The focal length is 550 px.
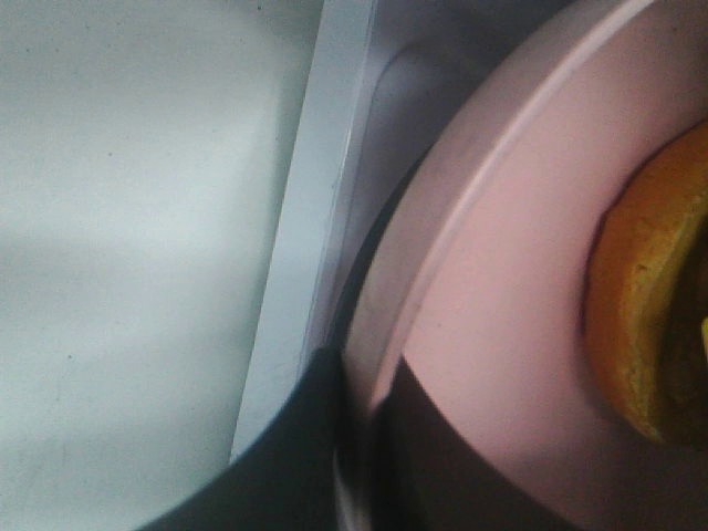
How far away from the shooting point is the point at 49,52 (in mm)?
162

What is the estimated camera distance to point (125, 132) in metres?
0.177

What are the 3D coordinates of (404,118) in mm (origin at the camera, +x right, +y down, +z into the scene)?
(18, -45, 198)

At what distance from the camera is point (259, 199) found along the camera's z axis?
0.210m

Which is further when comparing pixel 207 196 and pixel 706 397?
pixel 207 196

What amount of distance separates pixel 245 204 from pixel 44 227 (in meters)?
0.066

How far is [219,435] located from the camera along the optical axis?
0.208m

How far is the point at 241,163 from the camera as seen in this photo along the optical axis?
0.670 ft

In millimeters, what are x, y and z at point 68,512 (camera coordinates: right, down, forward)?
(-91, 84, 177)

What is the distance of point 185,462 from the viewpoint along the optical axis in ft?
0.657

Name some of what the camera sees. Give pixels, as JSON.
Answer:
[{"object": "burger", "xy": [654, 321]}, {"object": "pink plate", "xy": [498, 278]}]

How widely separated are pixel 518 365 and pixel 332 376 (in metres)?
0.052

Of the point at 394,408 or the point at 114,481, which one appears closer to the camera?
the point at 394,408

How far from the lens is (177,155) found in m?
0.189

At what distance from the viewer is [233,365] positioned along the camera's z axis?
21.0cm

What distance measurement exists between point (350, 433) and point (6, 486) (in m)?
0.129

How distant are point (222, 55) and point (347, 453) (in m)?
0.149

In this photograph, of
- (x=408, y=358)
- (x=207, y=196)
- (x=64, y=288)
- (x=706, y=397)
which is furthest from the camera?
(x=207, y=196)
